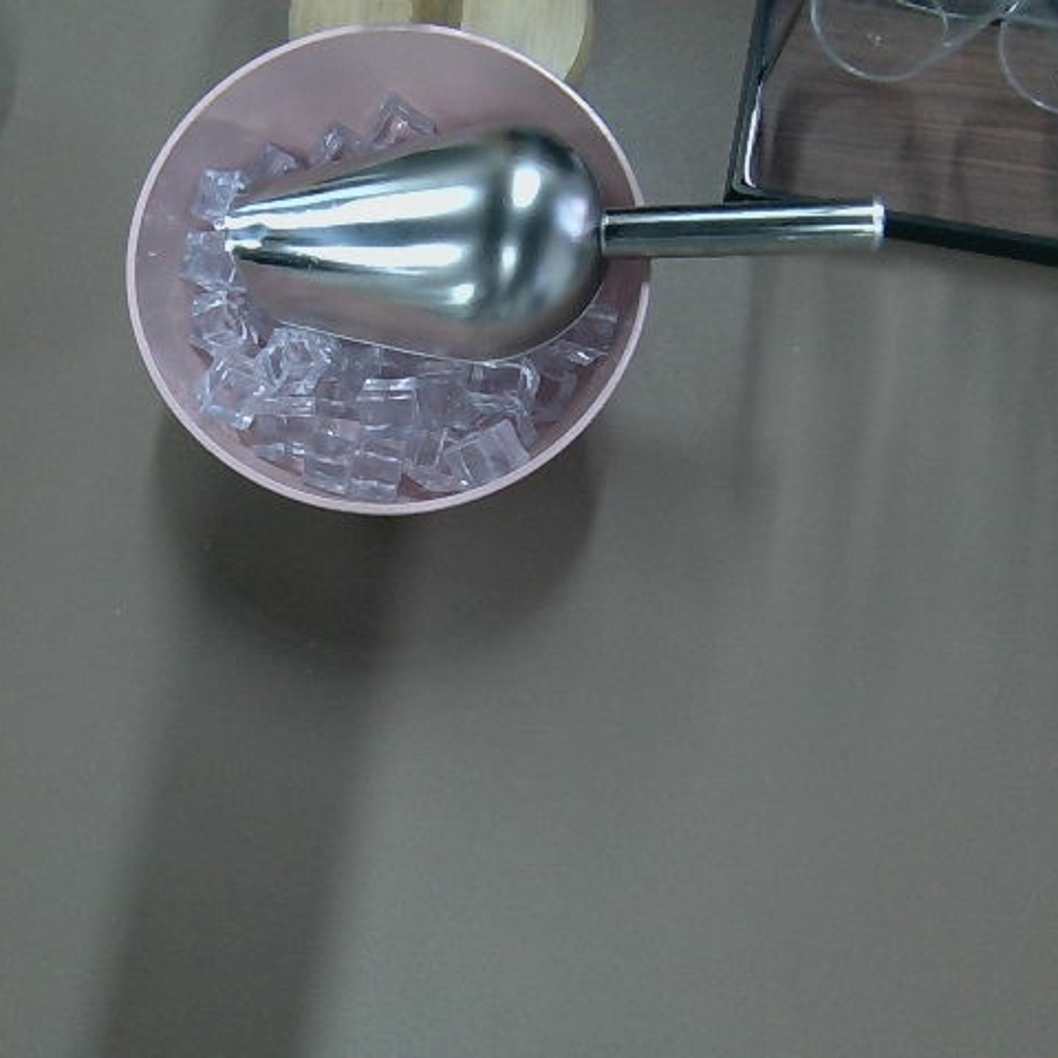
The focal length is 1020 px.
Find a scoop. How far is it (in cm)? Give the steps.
Location: (463, 247)
Endpoints: (530, 129), (576, 315)
Size in the image = √((576 − 530)² + (315 − 129)²) = 192 px
True size ≈ 7.0 cm
Distance from the camera = focal length × true size / size in the image = 1020 × 7.0 / 192 = 37.2 cm
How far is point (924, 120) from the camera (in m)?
0.486
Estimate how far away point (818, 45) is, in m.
0.493
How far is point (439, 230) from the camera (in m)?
0.369
